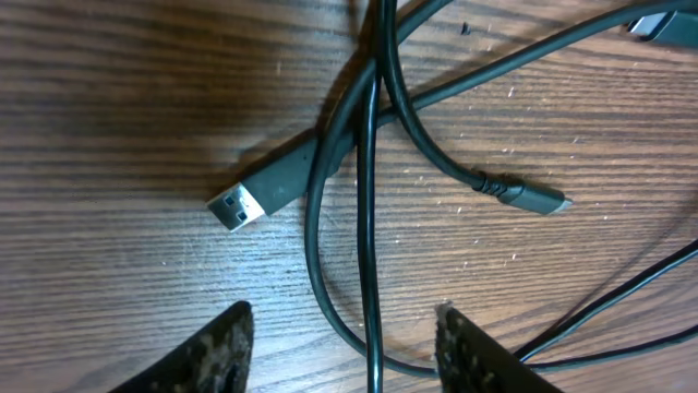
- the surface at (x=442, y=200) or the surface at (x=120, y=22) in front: The surface at (x=120, y=22)
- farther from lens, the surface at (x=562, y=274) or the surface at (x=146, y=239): The surface at (x=562, y=274)
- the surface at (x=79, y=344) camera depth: 0.119 meters
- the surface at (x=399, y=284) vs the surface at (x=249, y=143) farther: The surface at (x=399, y=284)
